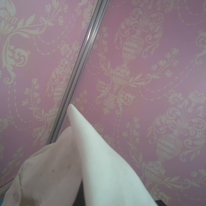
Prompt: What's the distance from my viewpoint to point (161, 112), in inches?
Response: 18 inches.

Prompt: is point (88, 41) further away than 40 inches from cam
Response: No

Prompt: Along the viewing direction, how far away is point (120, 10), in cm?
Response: Estimated at 48 centimetres.

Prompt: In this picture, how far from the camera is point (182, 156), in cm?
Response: That's 45 centimetres.

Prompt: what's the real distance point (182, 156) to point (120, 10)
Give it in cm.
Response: roughly 59 centimetres

